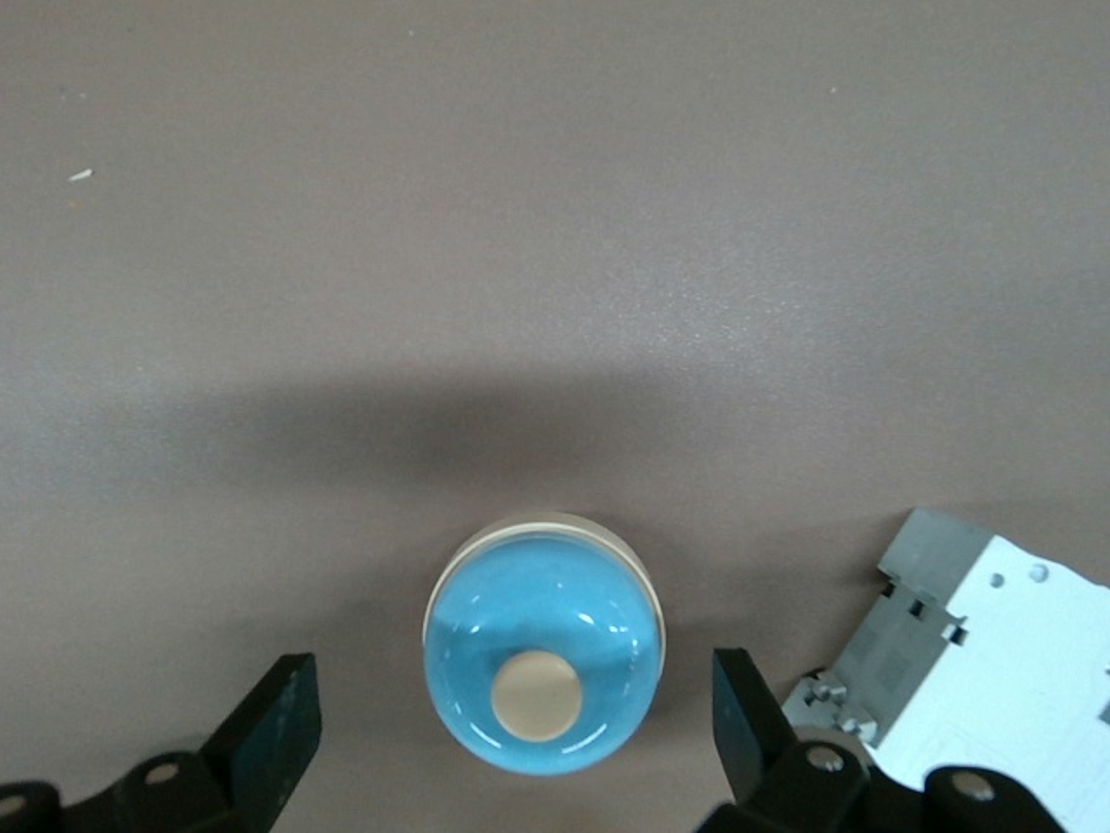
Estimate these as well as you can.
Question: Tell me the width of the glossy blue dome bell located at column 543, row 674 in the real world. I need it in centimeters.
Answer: 5.5 cm.

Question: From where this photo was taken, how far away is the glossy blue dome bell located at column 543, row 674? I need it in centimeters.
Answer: 14.5 cm.

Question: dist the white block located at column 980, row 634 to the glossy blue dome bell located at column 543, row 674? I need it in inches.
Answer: 3.8 in.

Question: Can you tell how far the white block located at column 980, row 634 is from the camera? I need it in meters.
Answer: 0.148 m.

